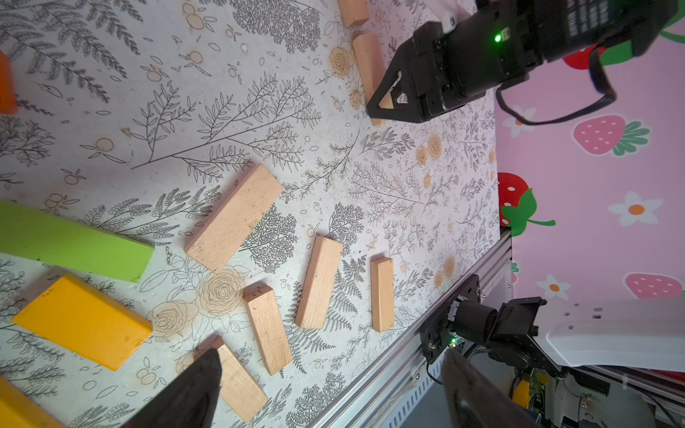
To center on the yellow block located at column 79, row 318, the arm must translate left.
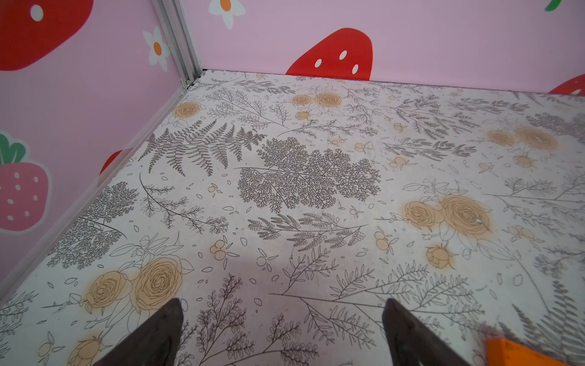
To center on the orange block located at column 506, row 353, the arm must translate right.
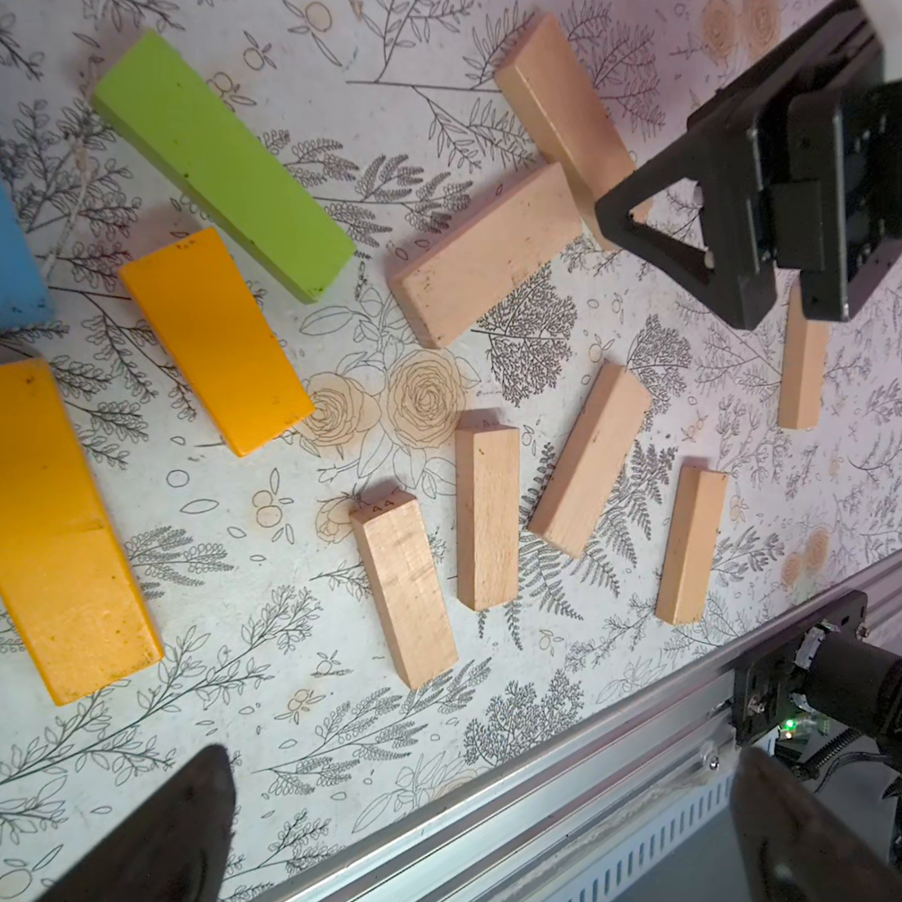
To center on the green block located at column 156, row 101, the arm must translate left.
